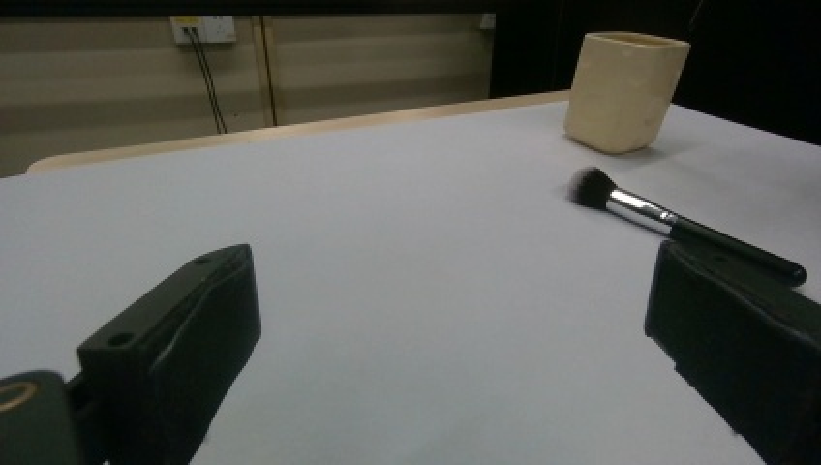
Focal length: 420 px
If the photo were rotated 180 degrees, which side would the cup seen at (632, 62) end up on, right or left?
Answer:
Left.
Working up from the photo's lower edge, would the brush seen at (593, 192) be met sooner than the cup seen at (632, 62)?
Answer:
Yes.
